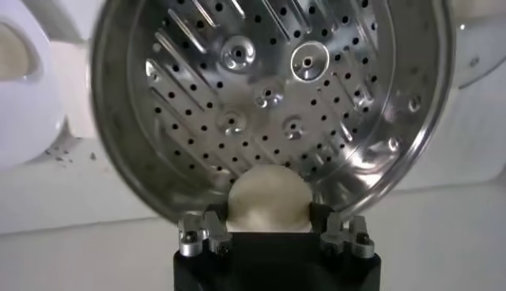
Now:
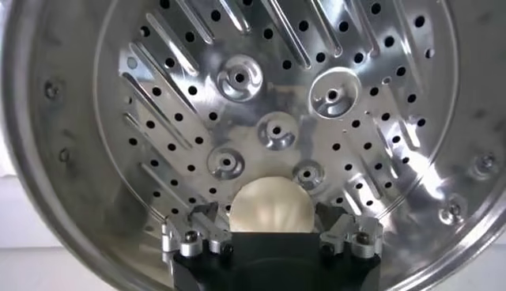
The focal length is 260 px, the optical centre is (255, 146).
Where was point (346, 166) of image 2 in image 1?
[322, 117]
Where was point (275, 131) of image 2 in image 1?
[267, 94]
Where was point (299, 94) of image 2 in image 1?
[283, 63]
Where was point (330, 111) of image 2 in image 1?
[306, 75]
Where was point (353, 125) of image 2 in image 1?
[325, 84]
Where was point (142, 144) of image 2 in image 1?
[165, 111]
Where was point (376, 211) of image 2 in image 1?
[347, 152]
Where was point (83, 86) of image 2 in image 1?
[123, 67]
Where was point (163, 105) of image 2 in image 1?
[181, 79]
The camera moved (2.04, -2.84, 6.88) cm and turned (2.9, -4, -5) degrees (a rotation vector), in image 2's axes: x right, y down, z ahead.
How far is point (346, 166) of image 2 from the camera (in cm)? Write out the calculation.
Match in image 1: (322, 117)
Lens distortion: small
With the camera's turn undone = (322, 117) rotated by (-2.9, 4, 5) degrees = (343, 137)
Shift in y = 137 − 166 = -29 px
Pixels from centre = 137 − 146 = -9 px
Depth = (focal length × move down − pixels from centre × move ahead) / shift = (260 × (-2.84) − (-9) × 6.88) / (-29) = (-738.4 − (-61.92)) / (-29) = -676.48 / (-29) = 23.3 cm
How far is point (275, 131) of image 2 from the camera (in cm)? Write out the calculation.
Match in image 1: (267, 94)
Lens distortion: small
With the camera's turn undone = (267, 94) rotated by (-2.9, 4, 5) degrees = (289, 109)
Shift in y = 109 − 131 = -22 px
Pixels from centre = 109 − 146 = -37 px
Depth = (focal length × move down − pixels from centre × move ahead) / shift = (260 × (-2.84) − (-37) × 6.88) / (-22) = (-738.4 − (-254.56)) / (-22) = -483.84 / (-22) = 22.0 cm
